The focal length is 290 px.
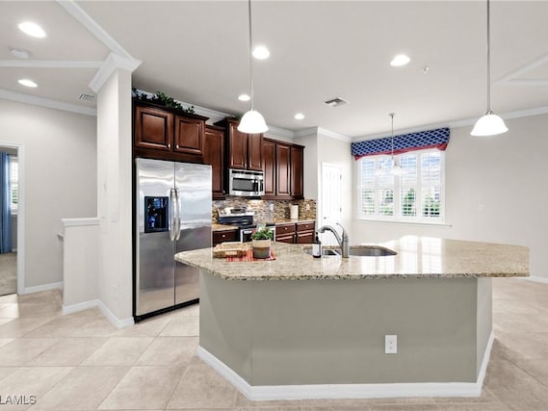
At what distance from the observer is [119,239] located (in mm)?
2960

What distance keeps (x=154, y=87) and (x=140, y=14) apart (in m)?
1.46

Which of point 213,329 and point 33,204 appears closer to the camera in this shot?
point 213,329

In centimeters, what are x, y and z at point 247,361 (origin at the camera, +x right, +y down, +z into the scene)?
(-17, 103, 192)

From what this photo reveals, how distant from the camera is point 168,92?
3.86m

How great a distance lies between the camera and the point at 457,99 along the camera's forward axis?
13.4 feet

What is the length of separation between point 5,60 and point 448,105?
218 inches

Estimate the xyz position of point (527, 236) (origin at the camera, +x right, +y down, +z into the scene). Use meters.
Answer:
(4.04, 0.49, 4.57)

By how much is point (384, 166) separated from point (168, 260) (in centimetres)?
488

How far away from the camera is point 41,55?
284 cm

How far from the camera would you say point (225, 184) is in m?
4.61

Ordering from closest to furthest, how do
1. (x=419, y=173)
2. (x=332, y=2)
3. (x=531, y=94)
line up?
(x=332, y=2), (x=531, y=94), (x=419, y=173)

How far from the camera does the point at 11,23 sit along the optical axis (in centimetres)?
236

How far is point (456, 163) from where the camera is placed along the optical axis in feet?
17.3

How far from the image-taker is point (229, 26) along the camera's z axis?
2405 millimetres

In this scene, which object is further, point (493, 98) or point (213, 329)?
point (493, 98)

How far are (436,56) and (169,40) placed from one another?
2.58 m

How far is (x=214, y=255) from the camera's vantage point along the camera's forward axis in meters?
2.09

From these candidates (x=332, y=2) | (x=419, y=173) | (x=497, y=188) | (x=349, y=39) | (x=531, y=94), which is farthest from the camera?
(x=419, y=173)

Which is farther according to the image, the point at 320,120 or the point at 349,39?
the point at 320,120

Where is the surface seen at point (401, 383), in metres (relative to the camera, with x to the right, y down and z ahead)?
(0.84, 1.17, 1.90)

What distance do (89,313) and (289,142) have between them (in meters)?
4.28

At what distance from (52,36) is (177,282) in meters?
2.64
